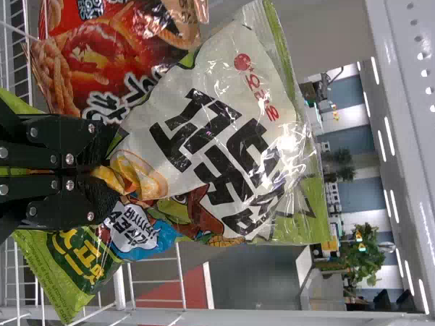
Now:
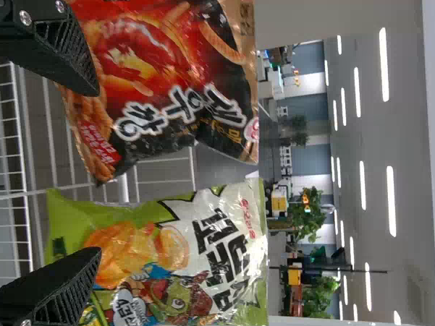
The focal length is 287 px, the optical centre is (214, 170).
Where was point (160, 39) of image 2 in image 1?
[108, 32]
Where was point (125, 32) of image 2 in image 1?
[84, 33]
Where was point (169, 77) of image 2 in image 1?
[121, 65]
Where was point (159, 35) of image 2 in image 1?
[108, 29]
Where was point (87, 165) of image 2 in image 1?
hidden
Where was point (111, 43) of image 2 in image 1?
[74, 44]
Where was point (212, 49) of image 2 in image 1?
[155, 36]
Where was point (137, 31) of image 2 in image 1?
[93, 30]
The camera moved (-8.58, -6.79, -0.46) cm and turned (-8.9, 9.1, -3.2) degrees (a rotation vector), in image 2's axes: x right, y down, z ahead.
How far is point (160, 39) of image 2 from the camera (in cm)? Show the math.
Same point in image 1: (108, 32)
Lens distortion: small
Corrected for the turn = (108, 32) rotated by (8.9, -9.1, 3.2) degrees = (49, -51)
Shift in x = 49 - 160 = -111 px
Pixels from centre = 49 - 214 = -165 px
Depth = (focal length × move right - pixels from centre × move ahead) / shift = (287 × (-8.58) - (-165) × (-0.46)) / (-111) = (-2462.46 - 75.9) / (-111) = -2538.36 / (-111) = 22.9 cm
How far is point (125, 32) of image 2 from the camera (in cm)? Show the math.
Same point in image 1: (84, 33)
Lens distortion: small
Corrected for the turn = (84, 33) rotated by (8.9, -9.1, 3.2) degrees = (18, -54)
Shift in x = 18 - 125 = -107 px
Pixels from centre = 18 - 214 = -196 px
Depth = (focal length × move right - pixels from centre × move ahead) / shift = (287 × (-8.58) - (-196) × (-0.46)) / (-107) = (-2462.46 - 90.16) / (-107) = -2552.62 / (-107) = 23.9 cm
